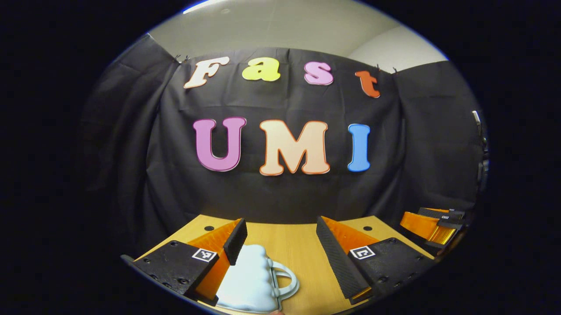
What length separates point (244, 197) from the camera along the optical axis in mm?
689

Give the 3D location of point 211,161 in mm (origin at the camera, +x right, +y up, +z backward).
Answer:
(-350, -4, -662)

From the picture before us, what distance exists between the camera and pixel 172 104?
0.64m

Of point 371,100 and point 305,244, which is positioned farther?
point 371,100

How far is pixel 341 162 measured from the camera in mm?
695

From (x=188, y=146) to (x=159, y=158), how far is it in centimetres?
26.6

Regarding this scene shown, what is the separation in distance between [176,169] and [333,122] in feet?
3.11

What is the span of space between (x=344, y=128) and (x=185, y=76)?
3.649ft

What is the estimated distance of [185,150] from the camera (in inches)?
25.88

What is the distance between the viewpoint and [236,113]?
657mm

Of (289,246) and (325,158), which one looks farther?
(325,158)

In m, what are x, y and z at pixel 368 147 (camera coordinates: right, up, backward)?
(0.517, 0.089, -0.701)

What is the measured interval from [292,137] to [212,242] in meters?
0.63

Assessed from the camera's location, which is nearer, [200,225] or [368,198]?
[200,225]

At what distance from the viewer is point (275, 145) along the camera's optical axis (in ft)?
2.17

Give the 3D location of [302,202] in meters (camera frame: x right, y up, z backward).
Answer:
(0.120, -0.251, -0.706)

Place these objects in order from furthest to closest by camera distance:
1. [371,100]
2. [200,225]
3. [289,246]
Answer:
[371,100] > [200,225] > [289,246]

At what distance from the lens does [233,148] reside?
0.65 metres

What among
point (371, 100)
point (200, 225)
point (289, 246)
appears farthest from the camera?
point (371, 100)

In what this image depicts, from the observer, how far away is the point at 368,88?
679 mm

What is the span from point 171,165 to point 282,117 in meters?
0.73

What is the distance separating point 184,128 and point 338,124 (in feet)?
2.83

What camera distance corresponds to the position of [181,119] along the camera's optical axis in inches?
25.43
